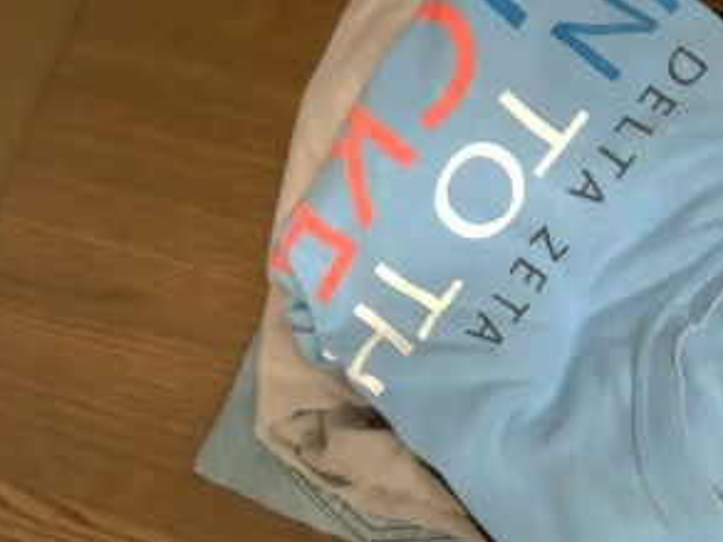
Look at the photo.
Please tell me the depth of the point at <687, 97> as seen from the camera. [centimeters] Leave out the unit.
30.1
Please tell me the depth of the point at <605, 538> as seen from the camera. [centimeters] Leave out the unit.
29.7
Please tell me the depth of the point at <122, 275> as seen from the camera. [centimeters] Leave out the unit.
49.2
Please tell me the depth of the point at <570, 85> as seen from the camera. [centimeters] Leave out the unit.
31.1
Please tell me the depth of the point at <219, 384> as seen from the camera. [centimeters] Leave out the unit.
45.8
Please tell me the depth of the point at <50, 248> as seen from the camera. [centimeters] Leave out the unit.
51.0
